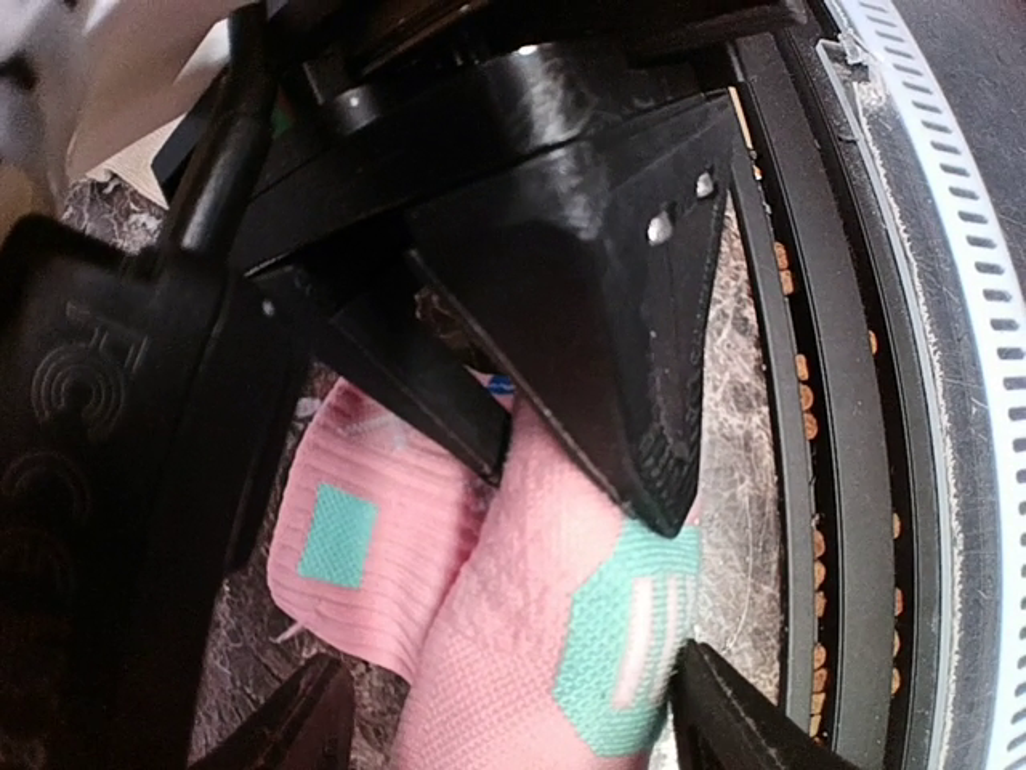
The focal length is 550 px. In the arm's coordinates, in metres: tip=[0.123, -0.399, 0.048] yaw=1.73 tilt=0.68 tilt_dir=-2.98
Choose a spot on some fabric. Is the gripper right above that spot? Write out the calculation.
Fabric: pixel (533, 610)
Going straight down, the gripper lands at: (511, 674)
Error right in the image ~ 0.004 m
Error up in the image ~ 0.014 m
Image right, in the arm's axes = (cos(yaw), sin(yaw)) = (cos(1.73), sin(1.73)) = (-0.159, 0.987)
Image up, in the arm's axes = (-sin(yaw), cos(yaw)) = (-0.987, -0.159)
Move = error right * image right + error up * image up = 0.004 * (-0.159, 0.987) + 0.014 * (-0.987, -0.159) = (-0.014, 0.002) m
Goal = tip + move = (0.123, -0.399) + (-0.014, 0.002) = (0.109, -0.397) m
Length of the move = sqrt((-0.014)**2 + 0.002**2) = 0.014 m
Lined up (within 0.02 m)? 0.014 < 0.02, so yes
